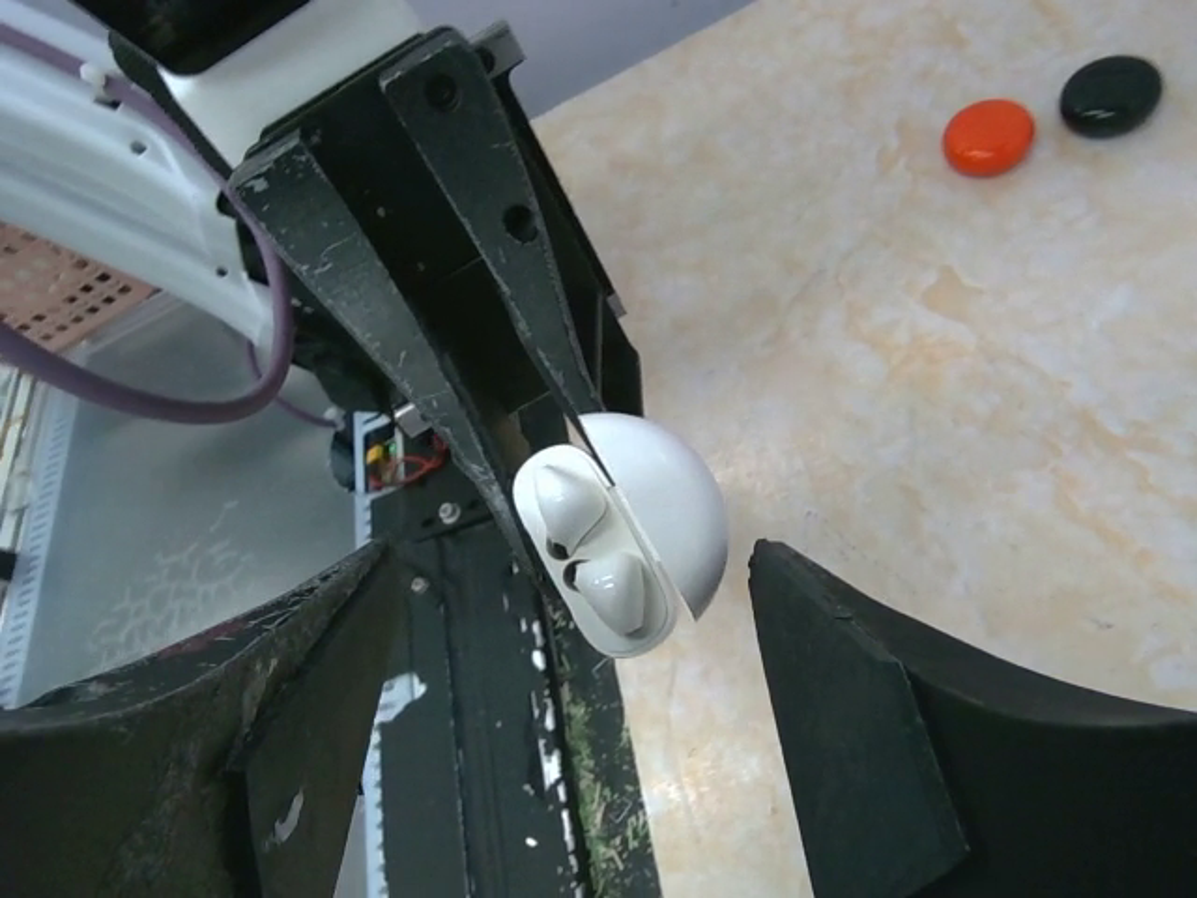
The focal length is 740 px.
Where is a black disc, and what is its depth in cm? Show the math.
Pixel: (1111, 94)
Opposite edges: (1111, 57), (1111, 135)
Size in pixels = 135 − 57 = 78 px
Physical size ≈ 4.5 cm
Depth = focal length × physical size / size in pixels = 740 × 4.5 / 78 = 42.7 cm
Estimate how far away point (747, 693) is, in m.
0.373
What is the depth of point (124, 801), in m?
0.060
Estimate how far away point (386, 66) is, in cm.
16.5
